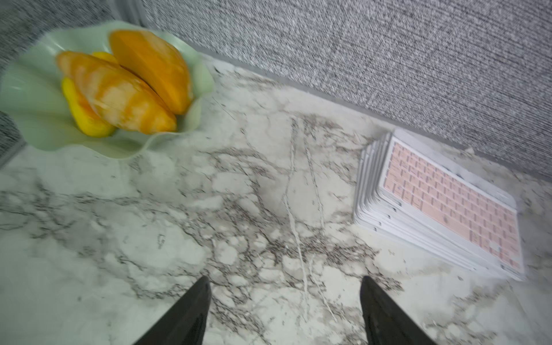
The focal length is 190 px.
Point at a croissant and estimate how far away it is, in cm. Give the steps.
Location: (121, 98)
Endpoints: (100, 116), (130, 72)
Span in the image = √((130 - 100)² + (116 - 72)²) = 53 px
True span ≈ 6.1 cm
Depth = focal length × true span / span in the image = 190 × 6.1 / 53 = 21.9 cm
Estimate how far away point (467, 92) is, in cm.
38.5
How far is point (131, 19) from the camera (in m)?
0.393
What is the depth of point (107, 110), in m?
0.222
